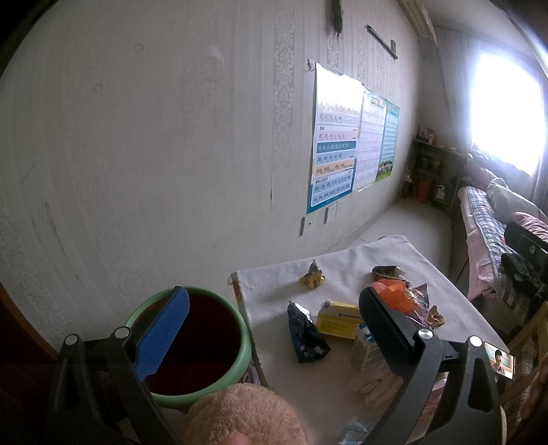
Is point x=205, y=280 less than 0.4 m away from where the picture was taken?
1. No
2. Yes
1. No
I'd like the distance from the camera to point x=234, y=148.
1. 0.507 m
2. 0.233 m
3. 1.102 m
1. 0.507 m
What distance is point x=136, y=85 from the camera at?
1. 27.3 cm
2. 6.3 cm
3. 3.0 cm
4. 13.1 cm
1. 27.3 cm
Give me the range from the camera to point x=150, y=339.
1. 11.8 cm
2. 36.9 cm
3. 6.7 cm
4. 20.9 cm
3. 6.7 cm
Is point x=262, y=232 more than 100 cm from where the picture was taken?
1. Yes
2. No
2. No
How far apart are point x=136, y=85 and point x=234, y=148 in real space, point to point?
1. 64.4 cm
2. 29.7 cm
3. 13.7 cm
2. 29.7 cm
